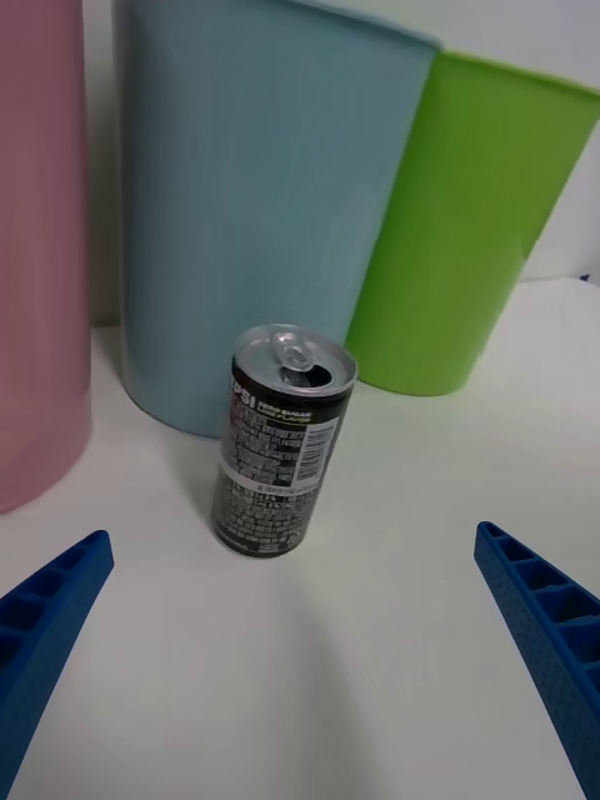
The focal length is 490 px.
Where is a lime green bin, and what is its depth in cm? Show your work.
Pixel: (475, 225)
Opposite edges: (414, 395), (522, 70)
Size in the image = √((522 − 414)² + (395 − 70)²) = 342 px
True size ≈ 22.1 cm
Depth = focal length × true size ÷ size in the image = 490 × 22.1 ÷ 342 = 31.7 cm
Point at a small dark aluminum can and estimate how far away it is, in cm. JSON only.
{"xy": [281, 441], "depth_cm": 19.7}
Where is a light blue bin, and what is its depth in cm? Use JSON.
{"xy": [261, 211], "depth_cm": 22.8}
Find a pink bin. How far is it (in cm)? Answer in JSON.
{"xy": [38, 251], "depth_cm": 18.5}
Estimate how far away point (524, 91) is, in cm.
26.9
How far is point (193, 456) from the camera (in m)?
0.29
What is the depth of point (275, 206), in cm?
22.7
